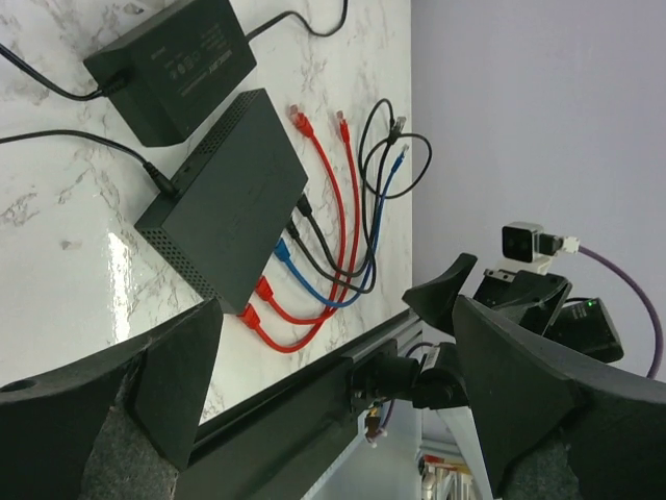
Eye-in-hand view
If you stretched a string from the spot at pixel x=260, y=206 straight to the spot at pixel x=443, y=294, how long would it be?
Roughly 24.2 cm.

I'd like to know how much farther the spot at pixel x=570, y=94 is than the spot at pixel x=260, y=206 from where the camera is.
The spot at pixel x=570, y=94 is 43.3 cm farther back.

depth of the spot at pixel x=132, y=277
Looks like 25.4 cm.

